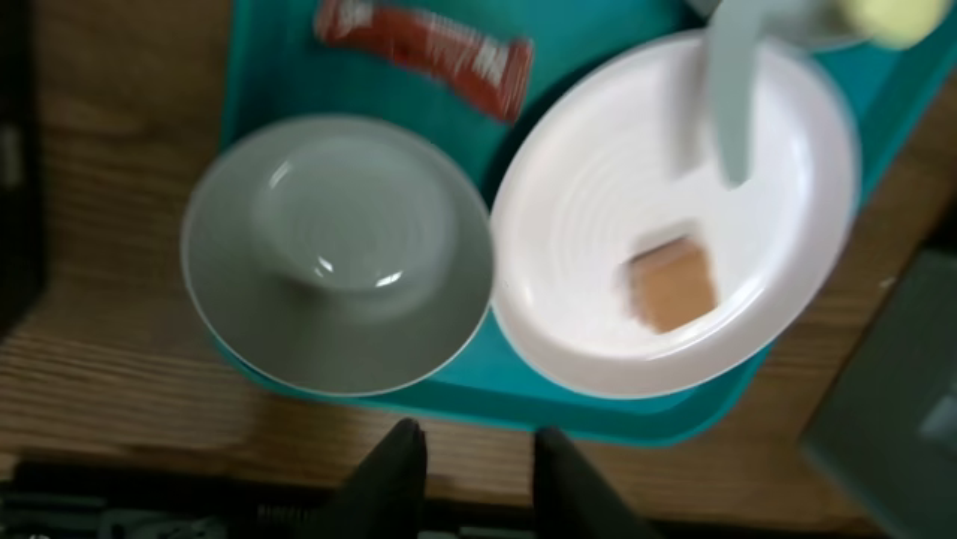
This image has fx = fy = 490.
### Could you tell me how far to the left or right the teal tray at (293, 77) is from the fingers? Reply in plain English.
The left/right gap between the gripper fingers and the teal tray at (293, 77) measures 7.7 cm left.

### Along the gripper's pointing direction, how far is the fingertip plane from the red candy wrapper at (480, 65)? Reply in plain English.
Ignoring sideways offset, the red candy wrapper at (480, 65) is ahead of the fingertips along the approach axis by 14.1 cm.

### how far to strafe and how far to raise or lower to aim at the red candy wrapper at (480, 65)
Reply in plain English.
To point right at the red candy wrapper at (480, 65), I need to shift 0.1 cm right and 6.0 cm up.

